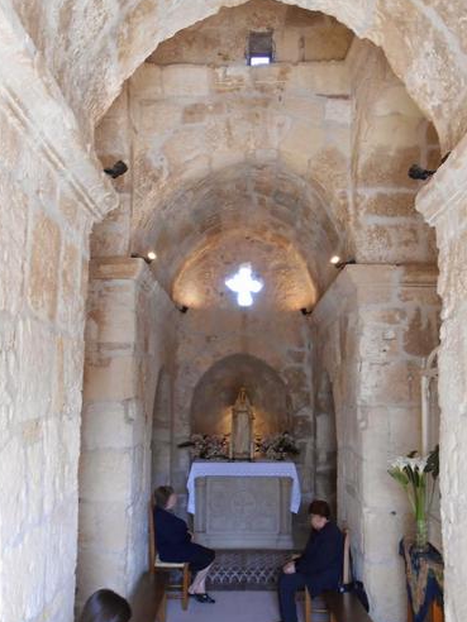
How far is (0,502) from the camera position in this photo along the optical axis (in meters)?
1.59

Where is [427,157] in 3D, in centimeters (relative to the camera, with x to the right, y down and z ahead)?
(147, -116, 444)

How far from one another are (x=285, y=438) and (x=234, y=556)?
162 cm

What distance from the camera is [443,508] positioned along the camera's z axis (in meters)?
2.34

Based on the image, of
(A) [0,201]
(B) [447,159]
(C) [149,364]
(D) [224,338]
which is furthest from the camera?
(D) [224,338]

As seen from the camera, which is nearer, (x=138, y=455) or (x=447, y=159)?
(x=447, y=159)

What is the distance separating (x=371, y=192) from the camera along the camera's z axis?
15.1ft

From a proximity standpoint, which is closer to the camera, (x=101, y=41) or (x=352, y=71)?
(x=101, y=41)

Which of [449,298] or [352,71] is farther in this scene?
[352,71]

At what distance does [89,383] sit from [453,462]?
293cm

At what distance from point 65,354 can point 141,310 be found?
2616 mm

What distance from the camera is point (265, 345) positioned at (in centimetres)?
783

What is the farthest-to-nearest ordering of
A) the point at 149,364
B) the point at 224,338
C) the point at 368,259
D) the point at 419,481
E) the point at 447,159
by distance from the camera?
the point at 224,338
the point at 149,364
the point at 368,259
the point at 419,481
the point at 447,159

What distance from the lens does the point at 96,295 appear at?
14.8 ft

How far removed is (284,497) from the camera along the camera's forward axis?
669 cm

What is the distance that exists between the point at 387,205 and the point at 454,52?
7.77ft

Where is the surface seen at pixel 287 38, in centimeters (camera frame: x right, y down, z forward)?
(43, -212, 465)

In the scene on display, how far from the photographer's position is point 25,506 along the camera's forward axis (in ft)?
5.88

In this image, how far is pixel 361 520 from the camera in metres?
4.39

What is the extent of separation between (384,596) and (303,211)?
3.41 meters

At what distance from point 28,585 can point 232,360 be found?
6.28 metres

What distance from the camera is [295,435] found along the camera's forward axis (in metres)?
7.61

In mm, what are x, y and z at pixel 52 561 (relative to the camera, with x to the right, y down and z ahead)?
(-637, 886, 2057)
